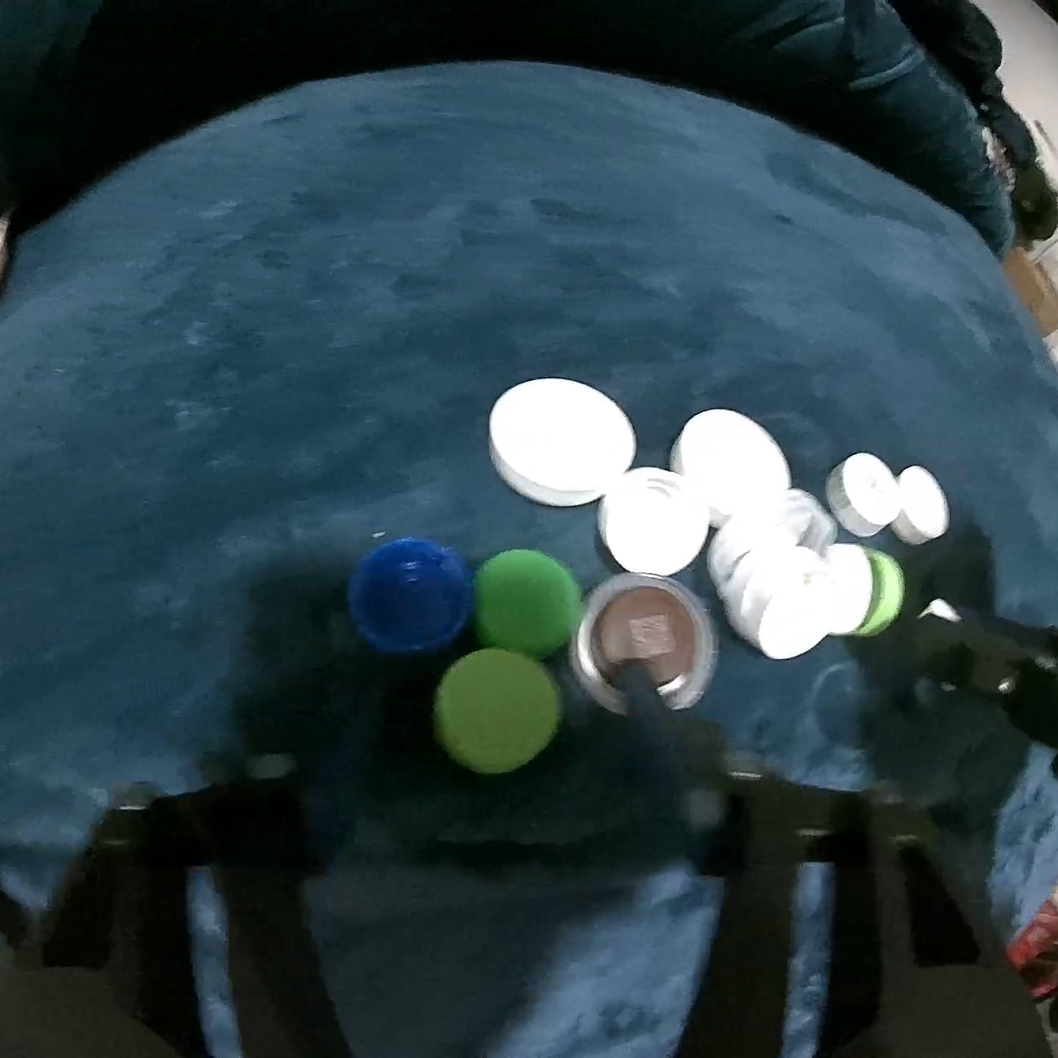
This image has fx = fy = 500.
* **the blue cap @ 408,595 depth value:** 5 in
